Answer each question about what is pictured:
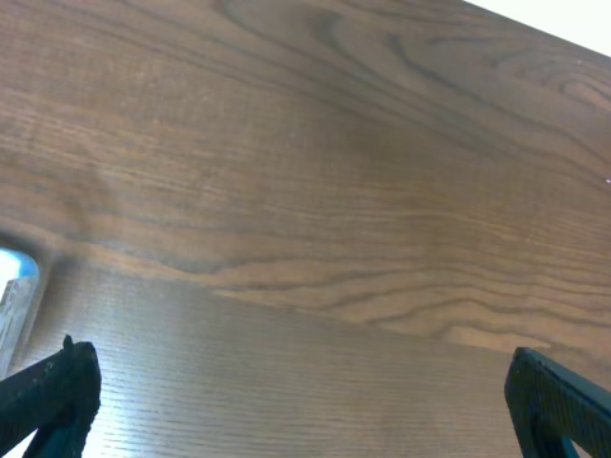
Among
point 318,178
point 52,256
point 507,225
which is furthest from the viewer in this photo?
point 507,225

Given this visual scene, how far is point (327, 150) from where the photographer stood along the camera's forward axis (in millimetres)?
387

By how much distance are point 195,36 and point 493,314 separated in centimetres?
38.8

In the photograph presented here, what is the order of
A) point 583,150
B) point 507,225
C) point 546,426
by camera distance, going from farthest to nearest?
point 583,150 → point 507,225 → point 546,426

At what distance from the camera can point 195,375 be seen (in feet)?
1.130

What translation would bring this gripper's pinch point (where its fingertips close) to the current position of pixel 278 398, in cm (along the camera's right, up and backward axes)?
(-2.3, -11.3, -26.3)

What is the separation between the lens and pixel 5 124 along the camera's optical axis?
327mm

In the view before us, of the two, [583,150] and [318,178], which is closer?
[318,178]

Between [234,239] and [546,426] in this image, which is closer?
[546,426]

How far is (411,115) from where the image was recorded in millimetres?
410

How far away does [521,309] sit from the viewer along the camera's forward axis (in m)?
0.420

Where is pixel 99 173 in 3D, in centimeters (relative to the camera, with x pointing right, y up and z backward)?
(-17.1, 4.6, -34.0)

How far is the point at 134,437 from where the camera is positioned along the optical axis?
330 mm

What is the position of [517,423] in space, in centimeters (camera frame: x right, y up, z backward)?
(4.7, -4.3, -9.2)

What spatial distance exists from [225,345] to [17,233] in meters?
0.190

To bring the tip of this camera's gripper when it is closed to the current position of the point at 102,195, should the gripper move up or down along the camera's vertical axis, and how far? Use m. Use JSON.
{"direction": "up", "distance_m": 0.062}

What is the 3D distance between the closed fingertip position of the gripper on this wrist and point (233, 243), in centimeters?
27.3

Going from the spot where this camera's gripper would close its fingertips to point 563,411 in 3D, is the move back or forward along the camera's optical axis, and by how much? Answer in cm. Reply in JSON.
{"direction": "back", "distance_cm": 1.8}

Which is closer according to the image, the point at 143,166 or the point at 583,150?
the point at 143,166

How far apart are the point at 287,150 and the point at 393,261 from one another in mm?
144

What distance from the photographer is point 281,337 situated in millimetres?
363

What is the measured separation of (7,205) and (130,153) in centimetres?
10.3

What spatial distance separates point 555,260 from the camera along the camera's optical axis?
0.434 m

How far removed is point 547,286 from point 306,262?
0.260 meters

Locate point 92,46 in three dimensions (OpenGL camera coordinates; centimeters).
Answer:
(-18.2, 15.6, -34.7)

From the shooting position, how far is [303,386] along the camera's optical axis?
364 mm

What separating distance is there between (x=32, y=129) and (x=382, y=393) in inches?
14.86
